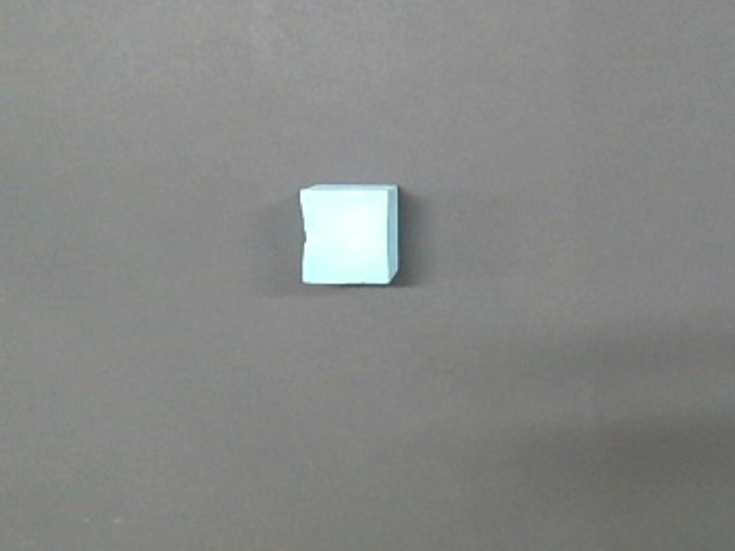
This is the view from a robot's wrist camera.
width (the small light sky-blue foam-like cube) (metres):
0.060
